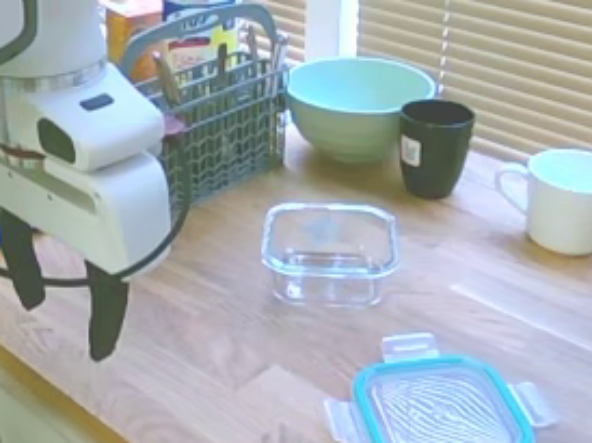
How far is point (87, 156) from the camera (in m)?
0.483
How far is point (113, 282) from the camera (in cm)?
57.2
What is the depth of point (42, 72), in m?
0.493
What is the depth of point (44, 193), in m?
0.557
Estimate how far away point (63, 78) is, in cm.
50.1
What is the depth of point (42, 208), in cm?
56.6
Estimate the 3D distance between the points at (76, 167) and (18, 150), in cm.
5.6
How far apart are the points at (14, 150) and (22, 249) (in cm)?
11.8
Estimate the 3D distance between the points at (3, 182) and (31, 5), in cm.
17.6
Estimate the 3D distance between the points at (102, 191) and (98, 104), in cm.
5.3
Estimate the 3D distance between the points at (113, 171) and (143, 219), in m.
0.035
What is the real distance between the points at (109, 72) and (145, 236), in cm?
10.8
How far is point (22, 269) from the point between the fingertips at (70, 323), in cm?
5.5
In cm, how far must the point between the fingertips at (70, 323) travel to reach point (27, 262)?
5.7
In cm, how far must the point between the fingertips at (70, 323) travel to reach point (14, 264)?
6.2
